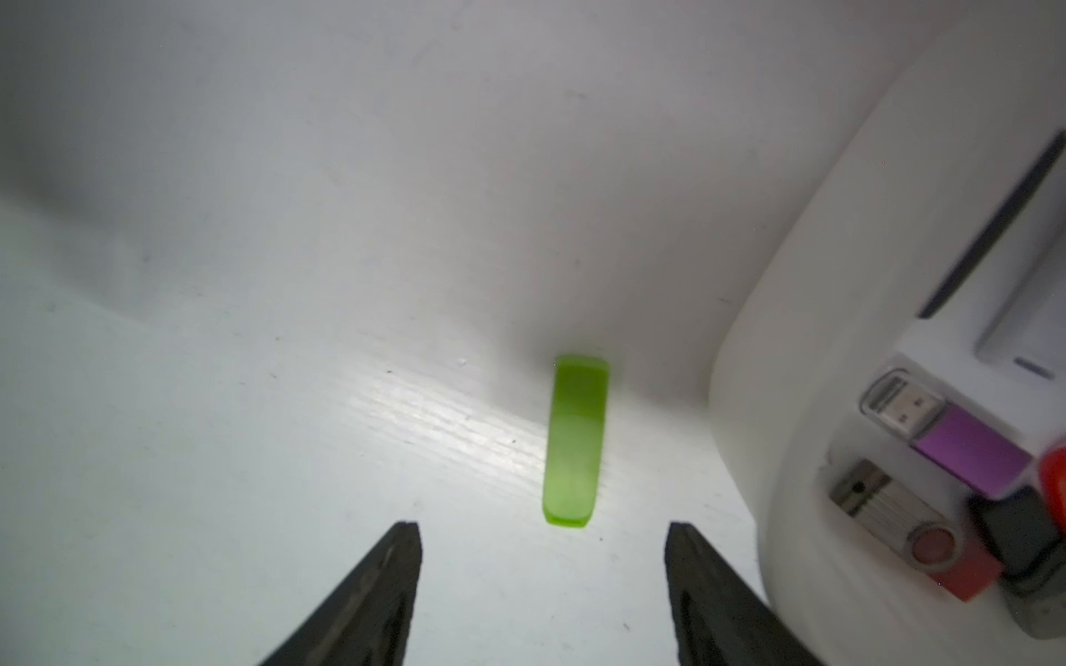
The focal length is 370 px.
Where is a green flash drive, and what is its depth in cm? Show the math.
Pixel: (579, 396)
Endpoints: (566, 526), (583, 356)
Span in the image = sqrt((583 - 566)**2 + (526 - 356)**2) = 171 px
Real span ~ 5.6 cm
Depth = focal length * real span / span in the image = 370 * 5.6 / 171 = 12.1 cm
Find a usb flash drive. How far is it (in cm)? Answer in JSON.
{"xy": [945, 433], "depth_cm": 11.6}
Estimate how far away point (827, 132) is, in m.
0.104
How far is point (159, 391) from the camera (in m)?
0.134
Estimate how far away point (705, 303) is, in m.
0.117
